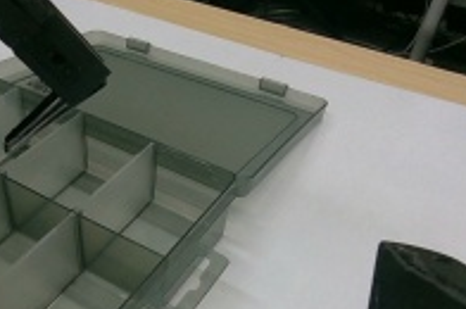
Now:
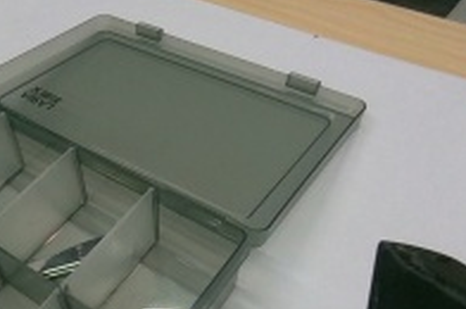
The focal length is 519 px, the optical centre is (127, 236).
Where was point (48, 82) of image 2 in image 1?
hidden
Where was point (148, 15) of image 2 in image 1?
[136, 33]
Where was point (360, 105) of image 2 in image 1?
[321, 104]
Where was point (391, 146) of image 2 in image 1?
[348, 135]
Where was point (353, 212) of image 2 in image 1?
[319, 182]
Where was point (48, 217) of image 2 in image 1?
[55, 175]
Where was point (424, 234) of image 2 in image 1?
[379, 199]
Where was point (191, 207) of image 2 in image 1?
[185, 159]
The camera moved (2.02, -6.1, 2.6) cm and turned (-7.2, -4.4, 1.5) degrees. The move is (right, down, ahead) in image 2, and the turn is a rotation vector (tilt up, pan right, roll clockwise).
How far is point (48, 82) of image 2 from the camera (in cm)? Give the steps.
Match in image 1: hidden, so can't triangulate
Depth by eye ≈ 34.4 cm
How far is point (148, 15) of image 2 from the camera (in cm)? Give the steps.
Match in image 1: (136, 33)
Lens distortion: small
Without the rotation = (136, 33) rotated by (7.2, 4.4, -1.5) degrees = (171, -48)
Disparity in y = -48 - 15 = -63 px
Pixels from centre = -48 - 236 = -284 px
Depth = (focal length · move down - pixels from centre · move ahead) / disparity = (519 · (-6.1) - (-284) · 2.6) / (-63) = (-3165.9 - (-738.4)) / (-63) = -2427.5 / (-63) = 38.5 cm
